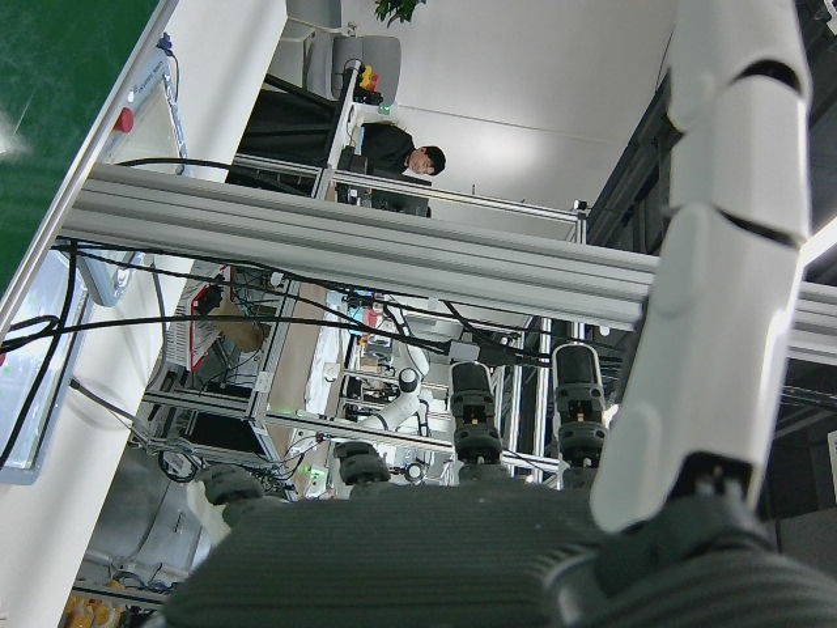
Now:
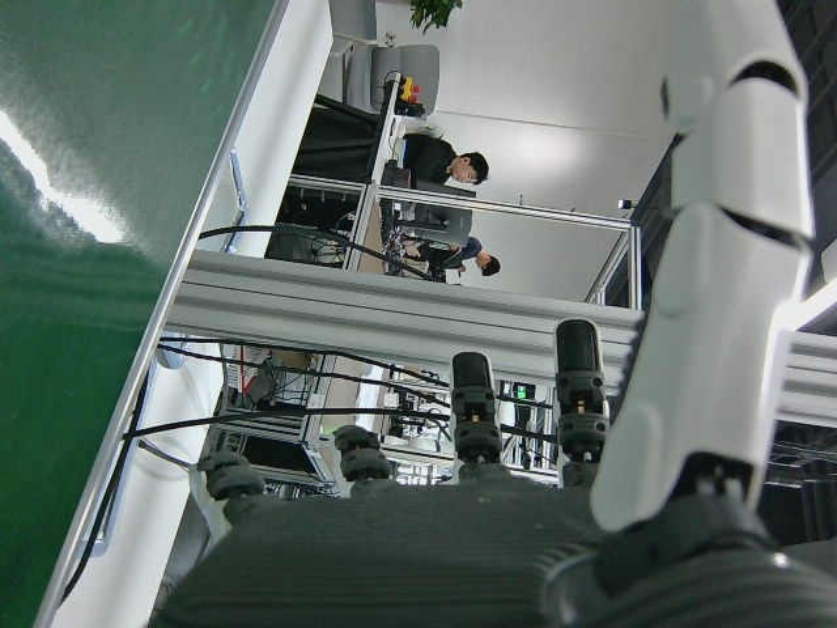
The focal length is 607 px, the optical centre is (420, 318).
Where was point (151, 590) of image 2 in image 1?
[83, 537]
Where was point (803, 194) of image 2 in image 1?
on the gripper
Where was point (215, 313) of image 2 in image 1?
[136, 222]
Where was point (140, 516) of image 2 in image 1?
[73, 459]
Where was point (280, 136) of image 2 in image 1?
[228, 103]
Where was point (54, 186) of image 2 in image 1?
out of view
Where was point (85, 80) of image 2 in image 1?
out of view
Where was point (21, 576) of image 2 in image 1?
out of view
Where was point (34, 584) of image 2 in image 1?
out of view
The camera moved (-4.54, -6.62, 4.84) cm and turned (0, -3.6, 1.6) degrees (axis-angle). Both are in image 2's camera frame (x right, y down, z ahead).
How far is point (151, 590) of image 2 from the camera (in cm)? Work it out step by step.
Match in image 1: (83, 537)
Lens distortion: small
With the camera's turn undone = (83, 537) rotated by (0, 3.6, -1.6) degrees = (137, 539)
Parallax in y = 539 − 590 = -51 px
Pixels from centre = 539 − 318 = 221 px
Depth = (focal length × move down − pixels from centre × move ahead) / parallax = (607 × (-6.62) − 221 × 4.84) / (-51) = (-4018.34 − 1069.64) / (-51) = -5087.98 / (-51) = 99.8 cm
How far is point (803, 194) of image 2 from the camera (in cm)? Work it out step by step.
Match in image 1: it moves with the camera, so can't triangulate
Depth by eye ≈ 8.8 cm
